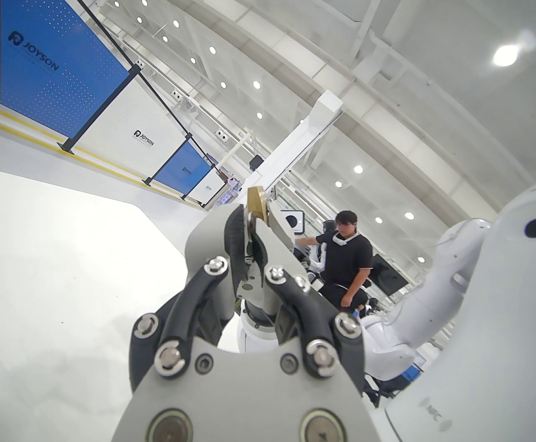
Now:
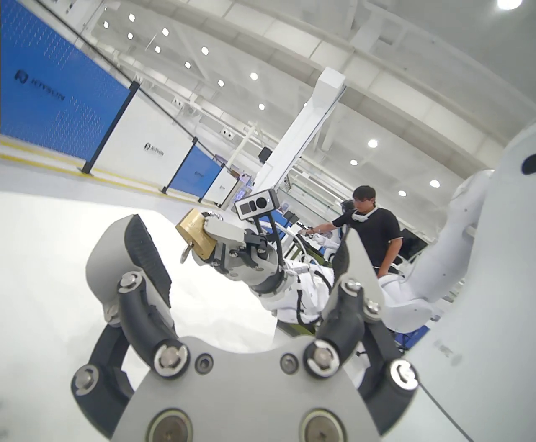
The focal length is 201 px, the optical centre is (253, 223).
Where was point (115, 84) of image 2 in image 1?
[115, 64]
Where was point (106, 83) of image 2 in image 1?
[105, 61]
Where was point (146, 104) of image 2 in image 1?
[144, 91]
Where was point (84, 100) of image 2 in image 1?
[78, 74]
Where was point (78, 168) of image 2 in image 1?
[58, 143]
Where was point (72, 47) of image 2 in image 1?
[76, 19]
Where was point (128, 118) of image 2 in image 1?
[122, 101]
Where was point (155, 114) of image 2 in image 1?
[150, 102]
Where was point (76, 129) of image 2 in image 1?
[63, 103]
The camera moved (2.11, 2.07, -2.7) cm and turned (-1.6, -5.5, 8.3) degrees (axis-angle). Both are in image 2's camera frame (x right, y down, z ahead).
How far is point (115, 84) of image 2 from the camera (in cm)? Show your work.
Same point in image 1: (115, 64)
Lens distortion: too large to triangulate
Estimated depth ≈ 188.4 cm
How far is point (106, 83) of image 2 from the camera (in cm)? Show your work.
Same point in image 1: (105, 61)
Lens distortion: too large to triangulate
Estimated depth ≈ 180.9 cm
